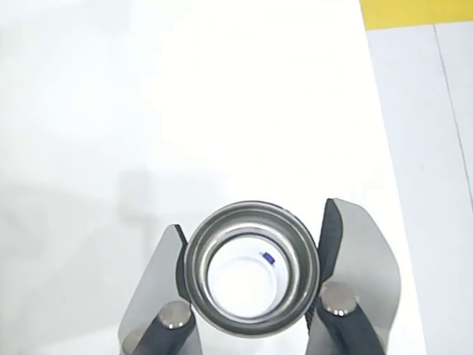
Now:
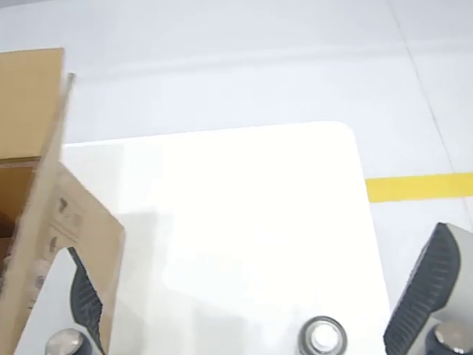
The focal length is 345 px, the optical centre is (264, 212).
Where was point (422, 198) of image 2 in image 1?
[387, 30]
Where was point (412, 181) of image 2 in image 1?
[375, 8]
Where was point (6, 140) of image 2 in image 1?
out of view
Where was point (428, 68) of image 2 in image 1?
out of view
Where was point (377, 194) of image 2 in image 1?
hidden
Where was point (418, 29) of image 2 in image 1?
out of view
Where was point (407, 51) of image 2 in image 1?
out of view
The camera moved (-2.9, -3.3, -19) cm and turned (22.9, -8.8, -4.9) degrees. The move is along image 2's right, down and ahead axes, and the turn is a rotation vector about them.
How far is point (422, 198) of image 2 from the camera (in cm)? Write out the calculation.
Same point in image 1: (387, 30)
Lens distortion: too large to triangulate
Estimated depth ≈ 113.1 cm
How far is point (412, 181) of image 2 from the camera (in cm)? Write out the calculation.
Same point in image 1: (375, 8)
Lens distortion: too large to triangulate
Estimated depth ≈ 116.2 cm
